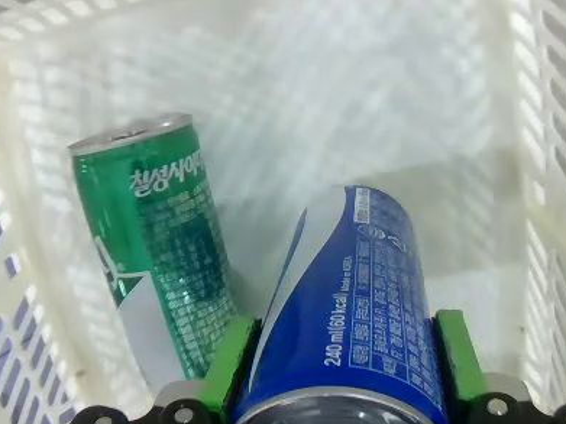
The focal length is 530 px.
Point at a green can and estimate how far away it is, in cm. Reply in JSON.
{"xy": [142, 184], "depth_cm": 17.8}
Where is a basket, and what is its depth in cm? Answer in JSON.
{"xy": [500, 31], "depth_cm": 19.7}
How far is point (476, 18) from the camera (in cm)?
19.8
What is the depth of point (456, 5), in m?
0.20
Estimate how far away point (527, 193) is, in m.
0.21
